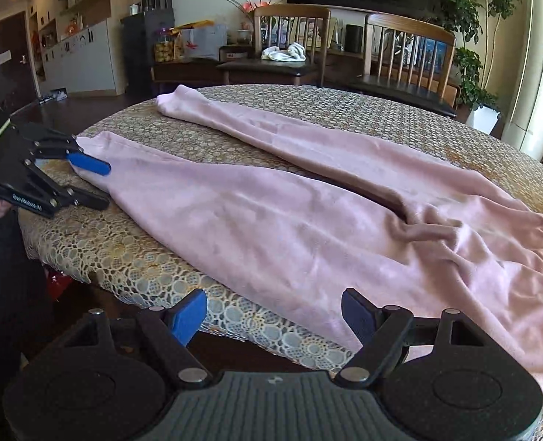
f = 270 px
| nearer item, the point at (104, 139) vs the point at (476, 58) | the point at (104, 139) |
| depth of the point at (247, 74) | 112.4 cm |
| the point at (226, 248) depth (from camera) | 22.0 cm |
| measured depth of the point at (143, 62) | 212.4 cm |
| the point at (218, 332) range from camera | 19.9 cm |
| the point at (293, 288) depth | 19.1 cm |
